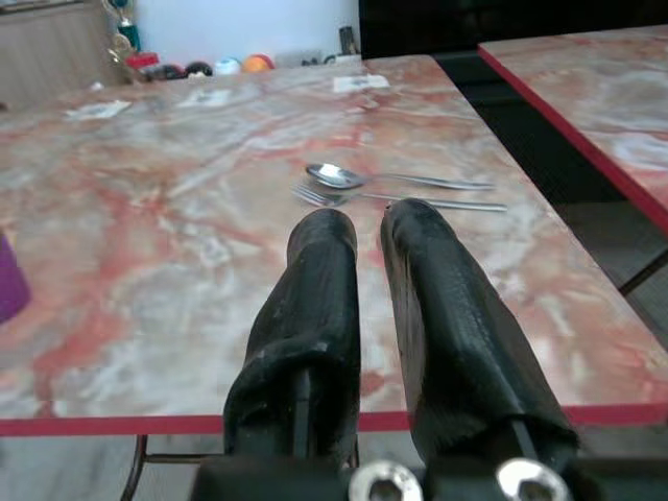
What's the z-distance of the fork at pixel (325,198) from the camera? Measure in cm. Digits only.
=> 39.9
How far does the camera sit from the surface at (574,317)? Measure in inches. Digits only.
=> 10.0
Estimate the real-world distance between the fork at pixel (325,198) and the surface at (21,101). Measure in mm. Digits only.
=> 986
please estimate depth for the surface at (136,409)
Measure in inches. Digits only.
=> 9.1
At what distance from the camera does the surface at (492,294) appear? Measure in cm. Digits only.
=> 7.3
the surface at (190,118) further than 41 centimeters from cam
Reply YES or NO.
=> YES
